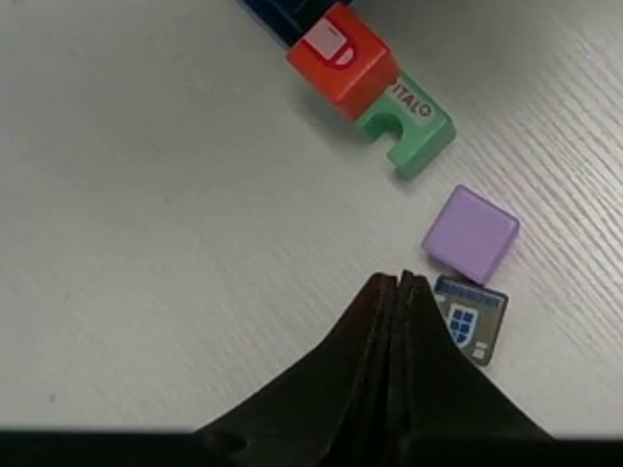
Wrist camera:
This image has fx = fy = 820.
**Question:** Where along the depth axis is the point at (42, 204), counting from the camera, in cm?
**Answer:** 40 cm

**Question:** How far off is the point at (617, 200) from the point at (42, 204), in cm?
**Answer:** 26 cm

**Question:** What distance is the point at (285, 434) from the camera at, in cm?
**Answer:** 8 cm

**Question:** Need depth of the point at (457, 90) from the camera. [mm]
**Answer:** 354 mm

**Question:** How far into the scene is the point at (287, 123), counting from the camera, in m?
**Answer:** 0.37 m

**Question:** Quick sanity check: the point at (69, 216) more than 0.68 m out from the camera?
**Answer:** nope

